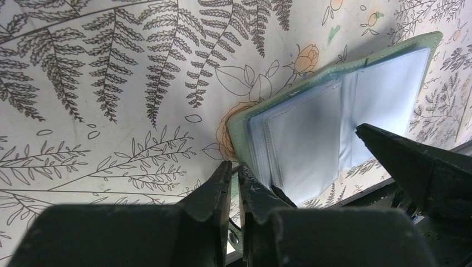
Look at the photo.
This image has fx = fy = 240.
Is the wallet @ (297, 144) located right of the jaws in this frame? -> Yes.
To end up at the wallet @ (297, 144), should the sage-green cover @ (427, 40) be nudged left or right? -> left
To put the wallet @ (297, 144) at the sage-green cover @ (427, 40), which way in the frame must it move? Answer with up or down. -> up
